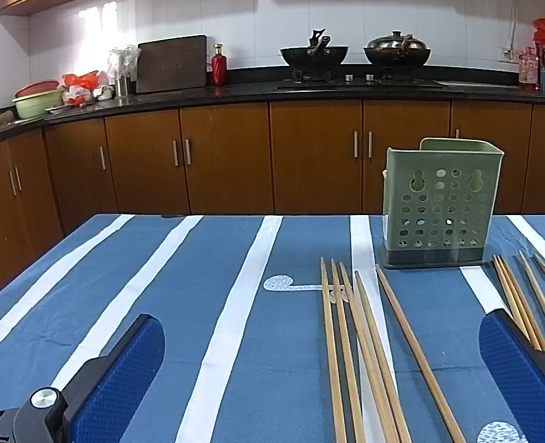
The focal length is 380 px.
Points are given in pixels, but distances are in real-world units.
**Question:** What's the straight distance from point (505, 39) over to point (483, 121)? No need to be exact.
**Answer:** 3 feet

**Question:** How far does point (483, 121) lie from the point of view of this shot? No need to be exact.
**Answer:** 5 feet

**Question:** Where along the depth axis is point (491, 127), counting from the camera? No need to be exact.
**Answer:** 5 feet

**Question:** How far back from the lens is point (505, 39)? No need to be exact.
**Answer:** 6 feet

